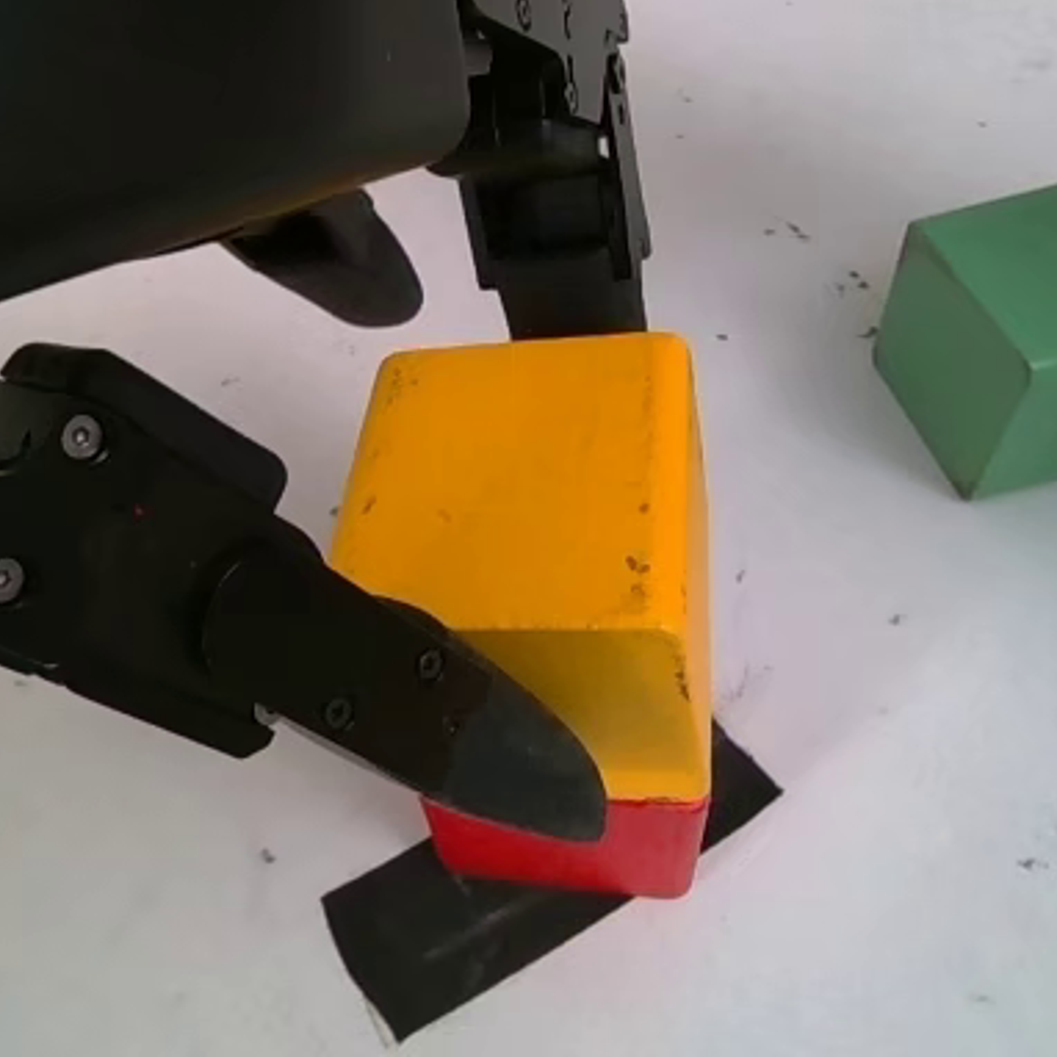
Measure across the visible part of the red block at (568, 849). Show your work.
True size ≈ 5.1 cm
Edges: (435, 849), (698, 849)
Apparent size = 698 - 435 = 263 px
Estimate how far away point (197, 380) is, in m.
0.308
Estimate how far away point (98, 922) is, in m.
0.225
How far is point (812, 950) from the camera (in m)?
0.202
